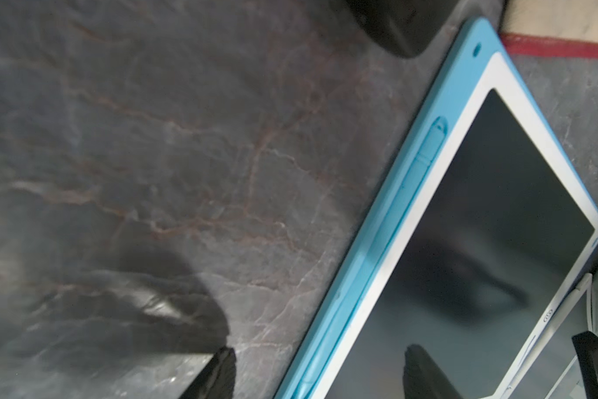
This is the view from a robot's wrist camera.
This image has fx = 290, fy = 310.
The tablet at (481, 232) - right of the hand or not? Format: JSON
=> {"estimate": true}
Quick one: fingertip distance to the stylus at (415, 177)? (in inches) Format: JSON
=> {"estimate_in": 2.8}
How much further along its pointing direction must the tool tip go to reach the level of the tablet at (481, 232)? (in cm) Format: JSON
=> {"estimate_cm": 6.2}
